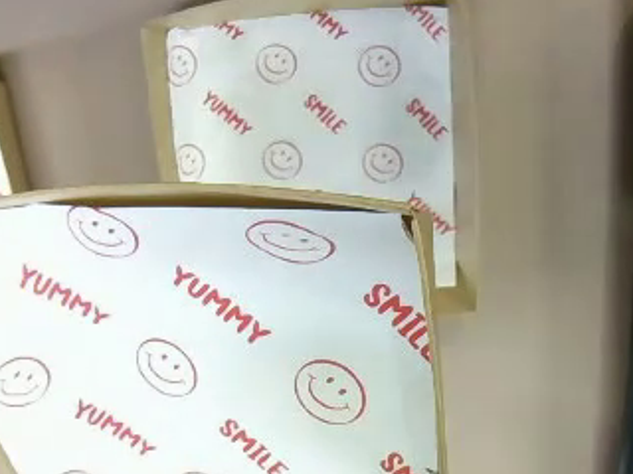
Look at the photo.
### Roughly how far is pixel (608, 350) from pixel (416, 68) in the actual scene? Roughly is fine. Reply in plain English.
Looks like 7 inches.

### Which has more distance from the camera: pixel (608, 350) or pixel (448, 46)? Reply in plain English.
I'd go with pixel (608, 350).

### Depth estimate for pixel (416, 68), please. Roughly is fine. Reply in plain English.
Its depth is about 11 inches.

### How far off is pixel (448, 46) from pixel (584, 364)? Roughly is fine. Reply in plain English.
Approximately 7 inches.

